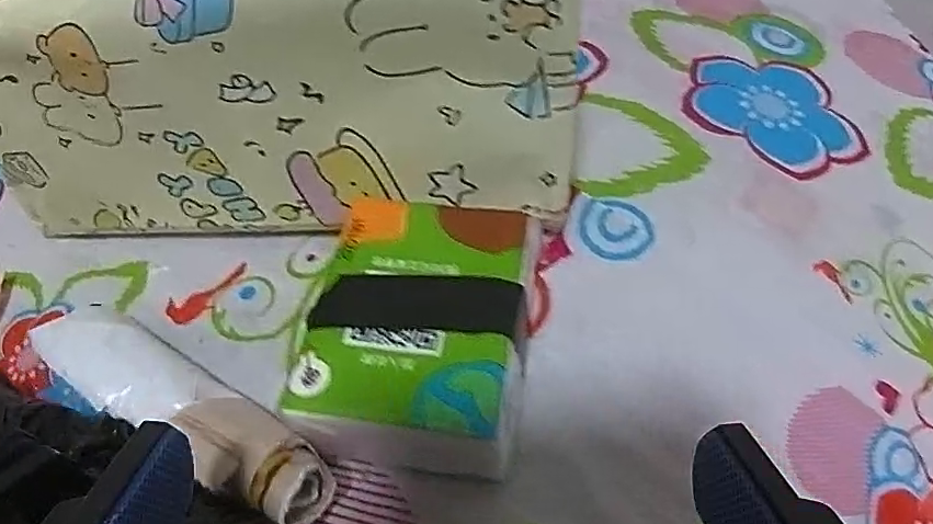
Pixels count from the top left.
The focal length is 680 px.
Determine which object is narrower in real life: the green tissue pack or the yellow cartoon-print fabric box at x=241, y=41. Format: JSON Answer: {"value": "green tissue pack"}
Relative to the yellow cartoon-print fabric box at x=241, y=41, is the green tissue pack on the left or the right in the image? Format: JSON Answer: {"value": "right"}
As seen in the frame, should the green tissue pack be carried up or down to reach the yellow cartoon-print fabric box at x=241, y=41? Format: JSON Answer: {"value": "up"}
